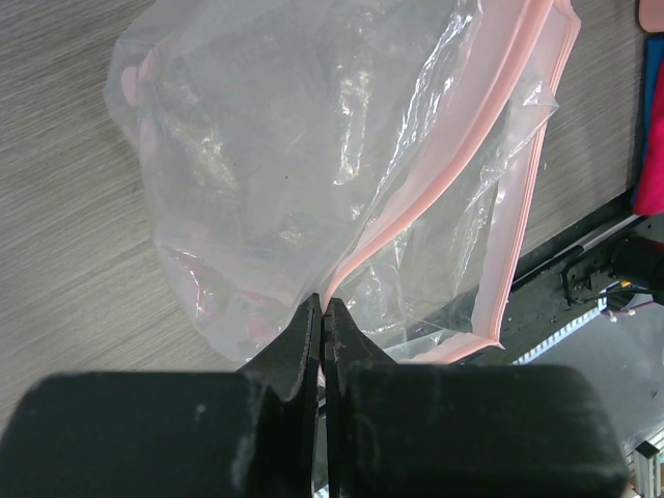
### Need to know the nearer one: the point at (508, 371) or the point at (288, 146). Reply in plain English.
The point at (508, 371) sits closer.

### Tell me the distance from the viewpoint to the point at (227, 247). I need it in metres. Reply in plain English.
That's 0.363 metres.

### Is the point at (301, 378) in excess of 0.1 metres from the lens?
no

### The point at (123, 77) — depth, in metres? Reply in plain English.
About 0.299 metres.

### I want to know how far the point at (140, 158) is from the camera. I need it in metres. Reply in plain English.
Its depth is about 0.320 metres.

